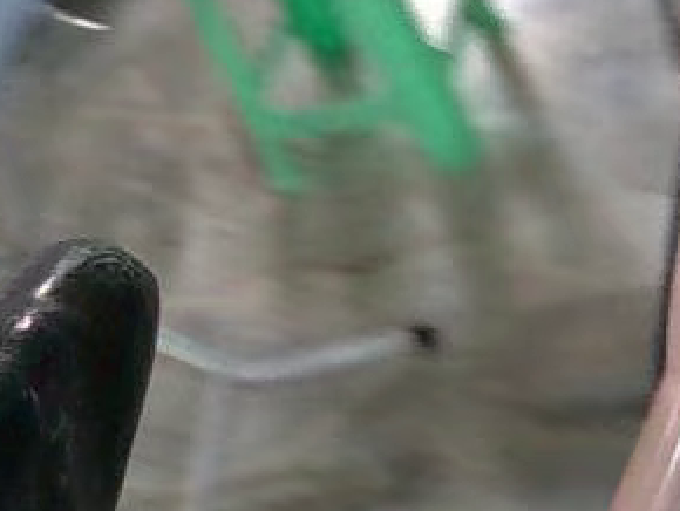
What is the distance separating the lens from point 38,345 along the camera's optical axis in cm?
7.4

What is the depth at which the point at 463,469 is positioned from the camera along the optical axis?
3.114 feet

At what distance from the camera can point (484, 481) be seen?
931mm

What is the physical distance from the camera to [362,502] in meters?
0.97

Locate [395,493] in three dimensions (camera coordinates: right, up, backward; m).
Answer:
(0.056, -0.241, -0.966)

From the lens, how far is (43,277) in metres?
0.09

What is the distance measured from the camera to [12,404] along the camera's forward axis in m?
0.07

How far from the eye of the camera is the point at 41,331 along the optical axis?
7.5 centimetres

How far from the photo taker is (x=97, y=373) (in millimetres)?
79

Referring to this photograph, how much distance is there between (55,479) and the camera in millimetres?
72
